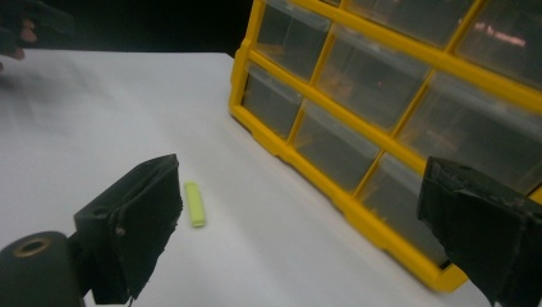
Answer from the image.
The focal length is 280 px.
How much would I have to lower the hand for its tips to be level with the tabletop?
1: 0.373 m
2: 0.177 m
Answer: 2: 0.177 m
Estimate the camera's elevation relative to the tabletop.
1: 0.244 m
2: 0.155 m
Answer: 1: 0.244 m
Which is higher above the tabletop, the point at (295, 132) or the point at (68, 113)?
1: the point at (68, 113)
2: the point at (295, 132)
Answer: 2: the point at (295, 132)
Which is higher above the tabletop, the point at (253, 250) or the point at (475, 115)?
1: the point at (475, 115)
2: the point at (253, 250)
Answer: 1: the point at (475, 115)
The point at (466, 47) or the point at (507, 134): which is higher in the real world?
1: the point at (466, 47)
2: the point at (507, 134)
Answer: 1: the point at (466, 47)
